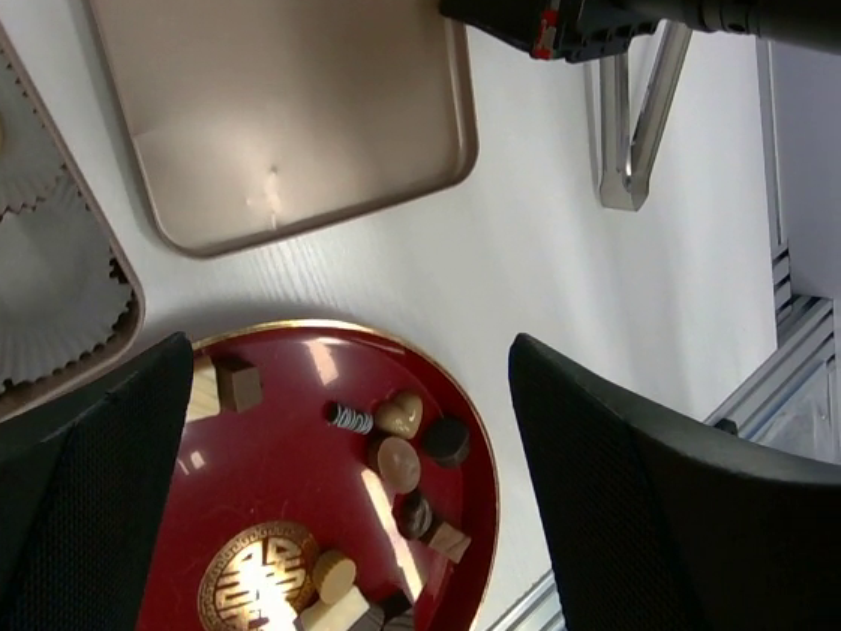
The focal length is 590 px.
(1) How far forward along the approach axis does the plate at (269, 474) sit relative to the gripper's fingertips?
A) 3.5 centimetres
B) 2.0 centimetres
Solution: A) 3.5 centimetres
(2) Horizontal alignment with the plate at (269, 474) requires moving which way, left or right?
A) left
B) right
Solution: A) left
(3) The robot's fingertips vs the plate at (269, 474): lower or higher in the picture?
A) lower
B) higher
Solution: B) higher
